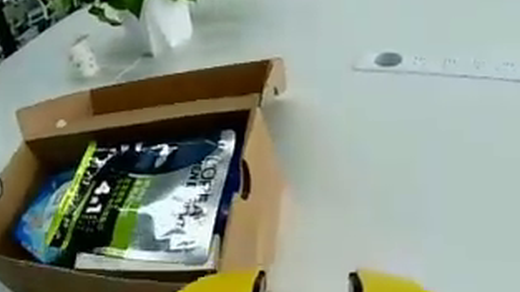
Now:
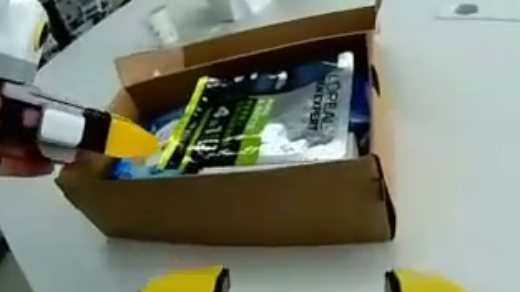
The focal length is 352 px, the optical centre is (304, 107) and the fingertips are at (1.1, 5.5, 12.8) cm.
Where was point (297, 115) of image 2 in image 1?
[169, 202]
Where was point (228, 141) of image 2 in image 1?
[104, 225]
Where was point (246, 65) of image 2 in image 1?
[133, 134]
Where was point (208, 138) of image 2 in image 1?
[88, 215]
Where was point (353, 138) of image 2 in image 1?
[217, 240]
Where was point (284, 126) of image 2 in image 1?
[154, 217]
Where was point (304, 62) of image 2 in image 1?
[187, 138]
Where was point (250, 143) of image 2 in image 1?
[121, 231]
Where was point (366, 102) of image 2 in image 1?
[230, 201]
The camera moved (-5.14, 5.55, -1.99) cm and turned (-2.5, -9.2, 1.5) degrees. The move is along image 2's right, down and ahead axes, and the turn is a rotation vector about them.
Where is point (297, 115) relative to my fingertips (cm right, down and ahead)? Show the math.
Match in image 1: (169, 202)
Lens distortion: too large to triangulate
Depth ≈ 26.5 cm
Right of the camera = (x - centre x) · depth / focal length = (297 - 304) · 26.5 / 352 = -0.5 cm
Down from the camera = (y - centre y) · depth / focal length = (115 - 107) · 26.5 / 352 = 0.6 cm
Offset = (right, down, depth) - fingertips = (-0.5, 0.6, 26.5) - (1.1, 5.5, 12.8) = (-1.6, -4.9, 13.7) cm
Would closing now pinch that exact spot? no
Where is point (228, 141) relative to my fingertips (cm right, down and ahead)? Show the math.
Match in image 1: (104, 225)
Lens distortion: too large to triangulate
Depth ≈ 26.6 cm
Right of the camera ≈ -5.9 cm
Down from the camera ≈ 2.6 cm
Offset = (right, down, depth) - fingertips = (-5.9, 2.6, 26.6) - (1.1, 5.5, 12.8) = (-7.0, -2.9, 13.8) cm
Would closing now pinch that exact spot? no
